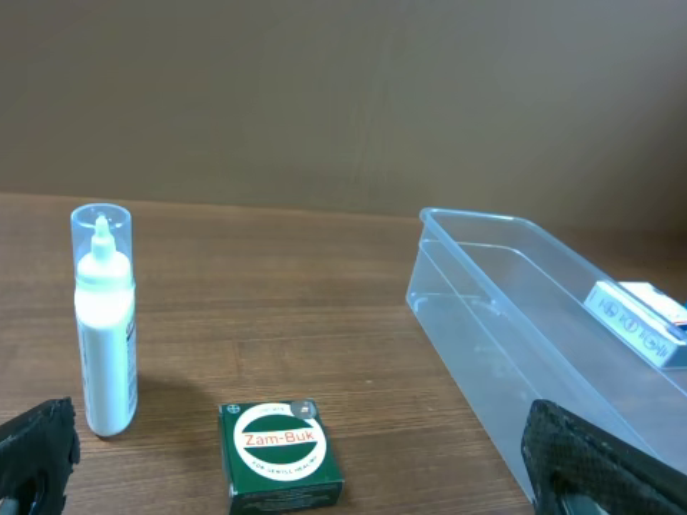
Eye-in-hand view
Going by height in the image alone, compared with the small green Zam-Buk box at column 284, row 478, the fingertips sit higher.
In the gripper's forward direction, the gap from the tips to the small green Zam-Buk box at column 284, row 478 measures 0.11 m.
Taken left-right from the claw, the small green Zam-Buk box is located 0.01 m to the left.
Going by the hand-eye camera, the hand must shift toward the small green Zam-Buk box down.
